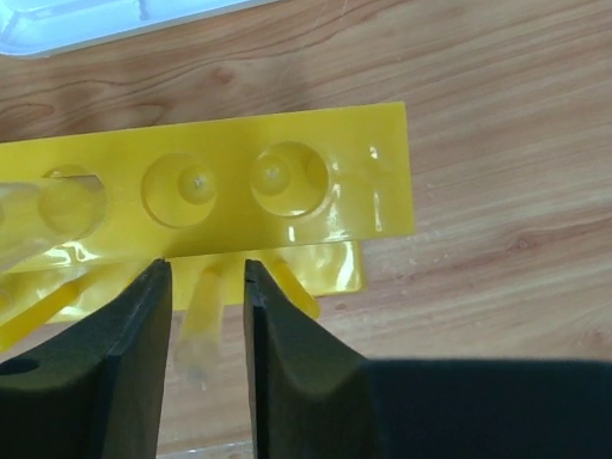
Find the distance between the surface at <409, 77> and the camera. 0.241 m
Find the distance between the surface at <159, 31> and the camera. 0.223 m
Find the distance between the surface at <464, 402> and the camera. 0.034 m
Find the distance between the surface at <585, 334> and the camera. 0.265 m
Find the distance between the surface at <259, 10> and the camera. 0.228 m
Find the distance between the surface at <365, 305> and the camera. 0.250 m
